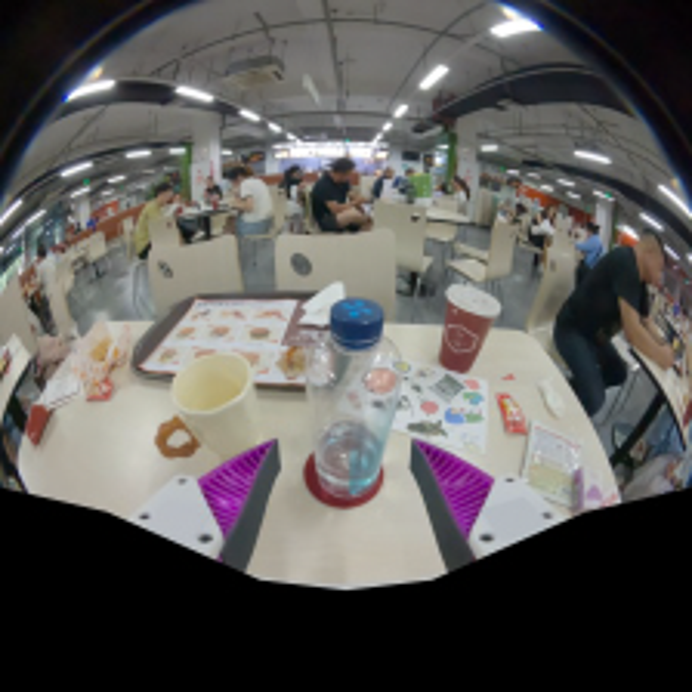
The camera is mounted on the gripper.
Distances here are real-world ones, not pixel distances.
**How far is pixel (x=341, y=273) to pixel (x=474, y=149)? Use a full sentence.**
In the real scene, pixel (x=341, y=273) and pixel (x=474, y=149) are separated by 6.66 meters, point to point.

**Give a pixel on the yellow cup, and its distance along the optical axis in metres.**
(x=211, y=390), 0.29 meters

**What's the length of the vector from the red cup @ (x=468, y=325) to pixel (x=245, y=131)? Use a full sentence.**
Measured in 3D, the distance from the red cup @ (x=468, y=325) to pixel (x=245, y=131) is 7.48 meters.

